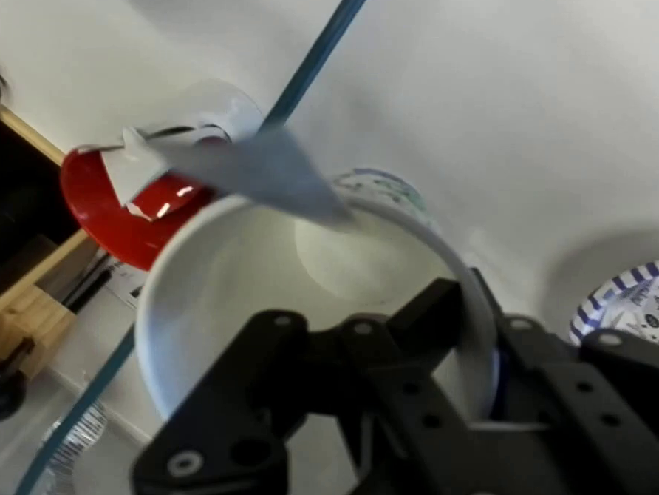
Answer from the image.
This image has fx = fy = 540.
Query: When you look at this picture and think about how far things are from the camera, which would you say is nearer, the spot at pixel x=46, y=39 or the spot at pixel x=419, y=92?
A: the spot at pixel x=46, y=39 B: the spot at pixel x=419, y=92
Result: B: the spot at pixel x=419, y=92
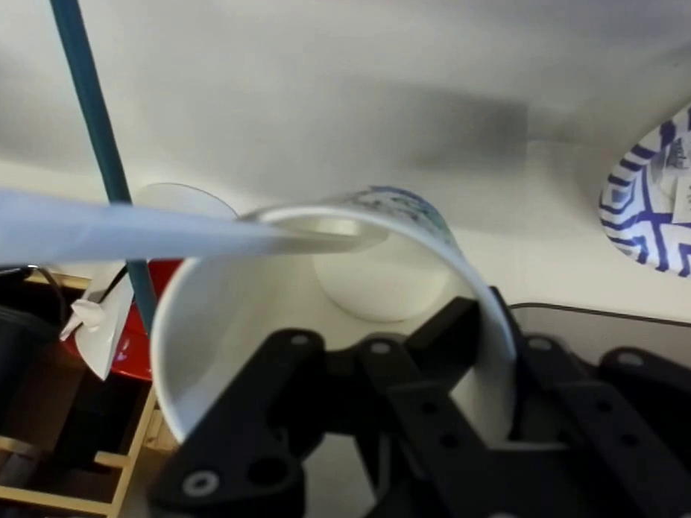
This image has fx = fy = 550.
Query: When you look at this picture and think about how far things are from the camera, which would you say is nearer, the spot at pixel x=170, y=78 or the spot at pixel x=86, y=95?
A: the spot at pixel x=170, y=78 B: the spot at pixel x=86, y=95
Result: B: the spot at pixel x=86, y=95
